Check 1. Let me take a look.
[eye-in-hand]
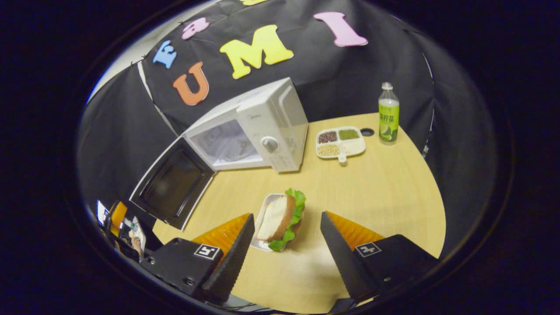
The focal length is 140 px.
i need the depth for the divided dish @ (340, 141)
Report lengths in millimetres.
Its depth is about 432 mm.
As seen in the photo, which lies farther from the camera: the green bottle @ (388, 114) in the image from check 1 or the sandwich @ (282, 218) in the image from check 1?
That's the green bottle.
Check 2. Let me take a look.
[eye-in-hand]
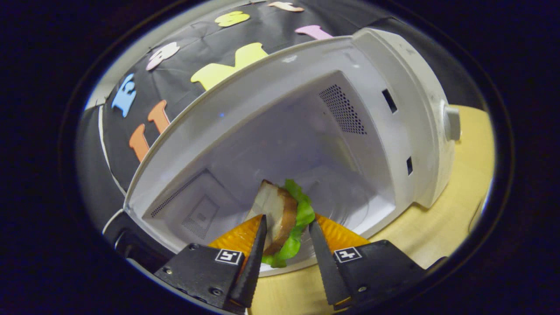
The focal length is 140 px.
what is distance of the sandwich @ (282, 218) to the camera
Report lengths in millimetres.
It's roughly 109 mm from the lens.
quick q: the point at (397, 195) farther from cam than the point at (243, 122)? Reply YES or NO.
YES
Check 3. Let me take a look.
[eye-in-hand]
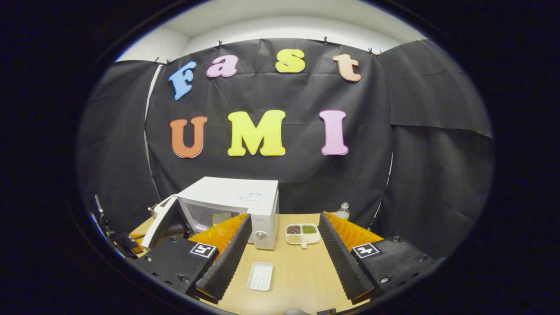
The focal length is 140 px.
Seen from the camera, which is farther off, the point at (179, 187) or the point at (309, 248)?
The point at (179, 187) is further away.
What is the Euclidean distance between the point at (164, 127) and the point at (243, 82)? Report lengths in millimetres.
Estimated: 754 mm.
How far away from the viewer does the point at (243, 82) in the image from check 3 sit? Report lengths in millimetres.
It's 745 mm away.
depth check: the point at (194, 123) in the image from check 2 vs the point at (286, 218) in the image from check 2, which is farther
the point at (286, 218) in the image from check 2
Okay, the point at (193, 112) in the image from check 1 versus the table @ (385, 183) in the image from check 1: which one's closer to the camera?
Looks like the table @ (385, 183) in the image from check 1.
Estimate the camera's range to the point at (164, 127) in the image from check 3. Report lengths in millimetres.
Its depth is about 807 mm.
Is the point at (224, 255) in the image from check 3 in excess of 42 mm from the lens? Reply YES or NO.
YES
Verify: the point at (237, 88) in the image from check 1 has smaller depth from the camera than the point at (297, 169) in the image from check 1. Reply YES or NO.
NO
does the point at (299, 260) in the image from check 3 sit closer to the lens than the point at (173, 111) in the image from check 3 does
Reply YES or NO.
YES
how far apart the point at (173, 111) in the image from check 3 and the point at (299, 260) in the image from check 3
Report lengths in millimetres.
Straight line: 1309 mm.
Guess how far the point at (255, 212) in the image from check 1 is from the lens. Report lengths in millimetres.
Its depth is about 355 mm.
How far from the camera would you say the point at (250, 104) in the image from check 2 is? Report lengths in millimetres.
Around 79 mm.
